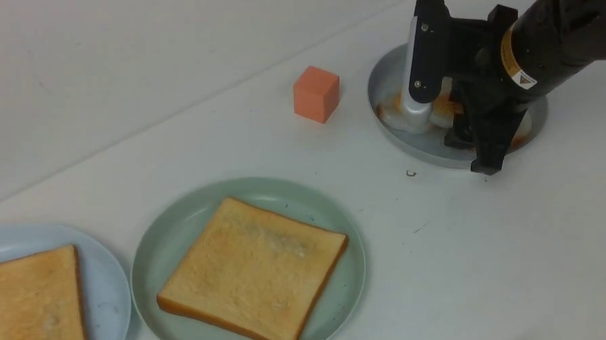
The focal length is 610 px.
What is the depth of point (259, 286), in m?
0.487
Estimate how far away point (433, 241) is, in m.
0.548
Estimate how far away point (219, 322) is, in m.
0.475
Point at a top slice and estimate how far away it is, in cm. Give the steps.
Pixel: (246, 284)
Edge pixels: (190, 249), (318, 296)
Size in pixels = sqrt((318 - 190)^2 + (296 - 249)^2) = 136 px
True size: about 11.3 cm
Depth = focal length * true size / size in pixels = 610 * 11.3 / 136 = 50.7 cm
